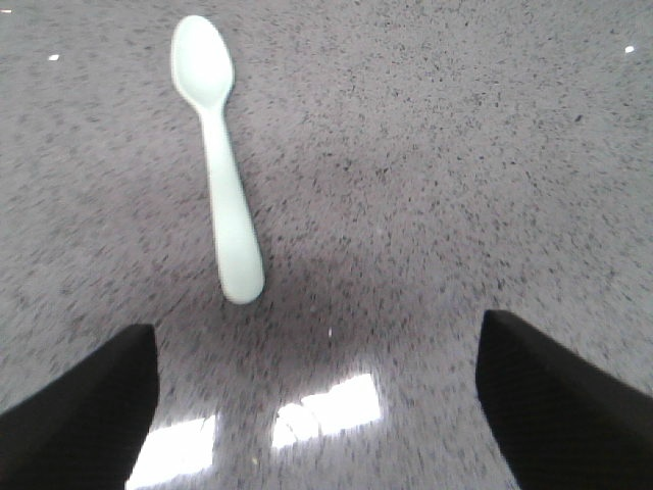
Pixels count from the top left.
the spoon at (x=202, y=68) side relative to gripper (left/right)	left
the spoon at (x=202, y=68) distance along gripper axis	20 centimetres
